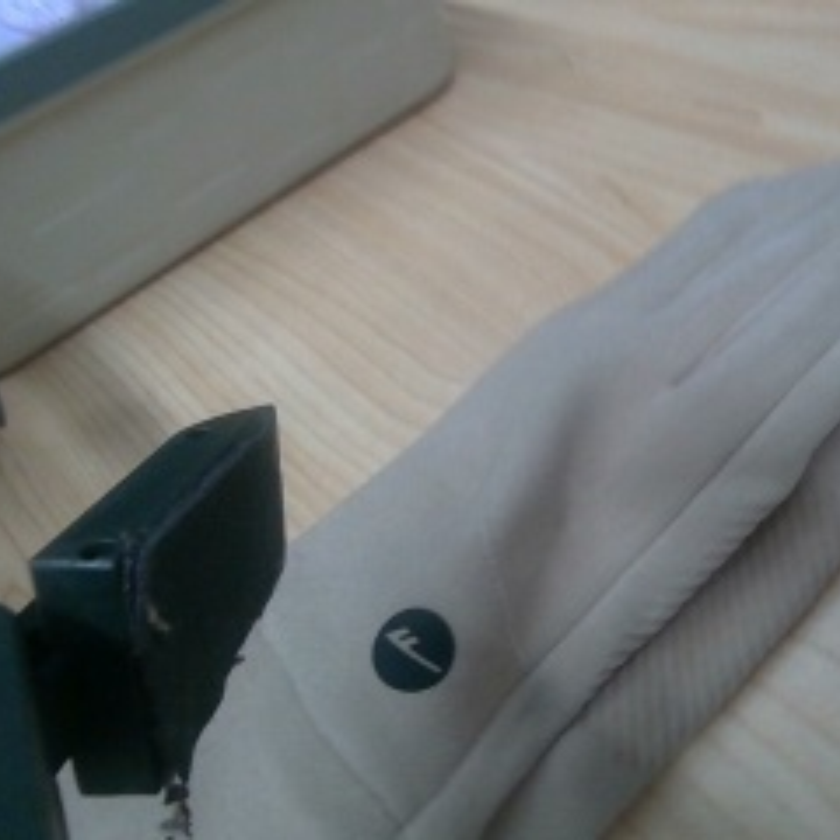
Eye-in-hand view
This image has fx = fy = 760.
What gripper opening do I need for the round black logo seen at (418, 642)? approx. 0.6in
